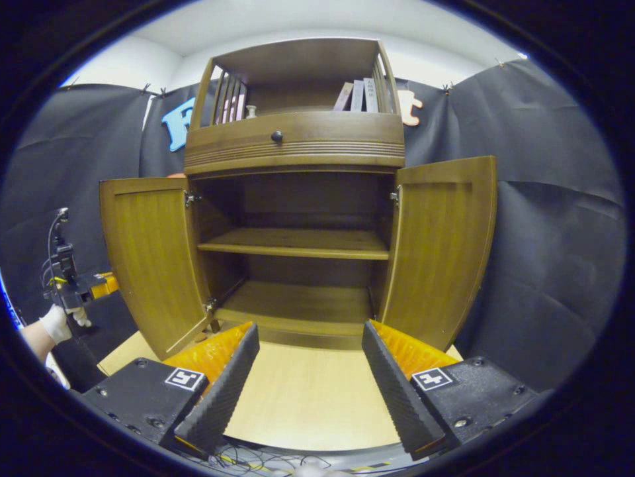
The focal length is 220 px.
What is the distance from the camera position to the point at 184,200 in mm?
460

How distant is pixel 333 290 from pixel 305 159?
0.61 meters

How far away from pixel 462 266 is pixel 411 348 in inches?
7.10

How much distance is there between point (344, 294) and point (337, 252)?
15.16 inches

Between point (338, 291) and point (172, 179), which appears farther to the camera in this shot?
point (338, 291)

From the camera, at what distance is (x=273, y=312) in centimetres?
67.2

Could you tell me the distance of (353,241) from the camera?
601 millimetres

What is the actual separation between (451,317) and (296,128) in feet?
1.65

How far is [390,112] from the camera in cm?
46.3

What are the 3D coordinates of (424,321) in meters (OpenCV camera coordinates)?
(0.187, 0.160, 0.303)

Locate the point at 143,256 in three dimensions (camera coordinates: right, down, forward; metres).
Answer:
(-0.374, 0.040, 0.338)

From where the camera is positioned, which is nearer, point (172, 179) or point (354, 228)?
point (172, 179)

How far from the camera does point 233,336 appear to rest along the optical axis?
0.12 meters

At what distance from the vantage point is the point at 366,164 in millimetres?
426

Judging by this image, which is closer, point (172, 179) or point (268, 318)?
point (172, 179)

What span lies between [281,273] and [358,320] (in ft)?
1.37

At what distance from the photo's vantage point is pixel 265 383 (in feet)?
1.43

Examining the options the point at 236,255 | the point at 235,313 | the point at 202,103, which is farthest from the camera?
the point at 236,255

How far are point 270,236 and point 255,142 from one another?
1.072 ft

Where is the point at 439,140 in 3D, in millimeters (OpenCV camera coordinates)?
(676, -611, 902)

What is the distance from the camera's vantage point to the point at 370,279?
0.85m

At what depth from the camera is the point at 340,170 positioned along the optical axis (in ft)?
1.46

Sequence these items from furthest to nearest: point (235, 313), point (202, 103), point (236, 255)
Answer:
point (236, 255), point (235, 313), point (202, 103)
